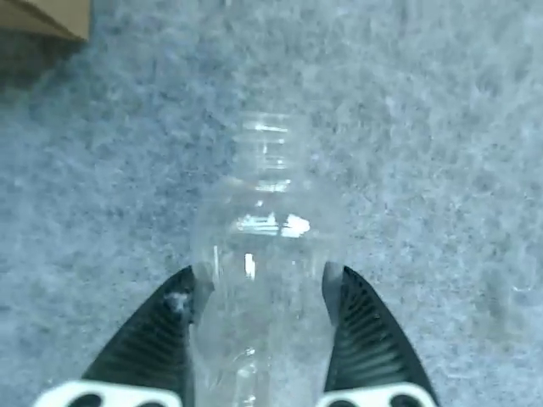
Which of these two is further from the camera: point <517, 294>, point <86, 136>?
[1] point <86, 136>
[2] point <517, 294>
2
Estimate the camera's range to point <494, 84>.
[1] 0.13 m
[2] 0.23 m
1
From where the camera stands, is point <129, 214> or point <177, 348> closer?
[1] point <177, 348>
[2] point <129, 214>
1
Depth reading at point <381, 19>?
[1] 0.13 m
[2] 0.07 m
1
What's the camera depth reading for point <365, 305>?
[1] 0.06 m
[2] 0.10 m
2
